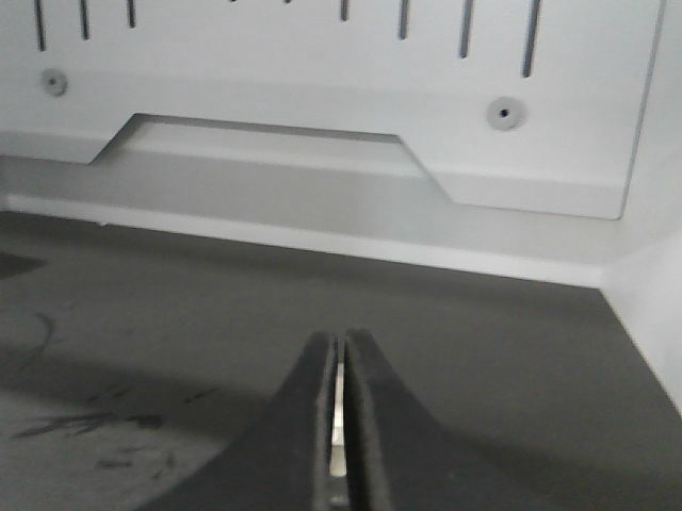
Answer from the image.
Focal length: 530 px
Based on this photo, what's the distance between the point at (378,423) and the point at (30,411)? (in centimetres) ~53.5 cm.
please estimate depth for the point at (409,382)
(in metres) ~0.589 m.
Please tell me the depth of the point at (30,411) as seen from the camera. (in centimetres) ~50.2 cm.
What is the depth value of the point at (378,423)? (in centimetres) ~8.0 cm.
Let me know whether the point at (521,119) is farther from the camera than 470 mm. Yes.
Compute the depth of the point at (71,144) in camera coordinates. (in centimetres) ~106.0 cm.
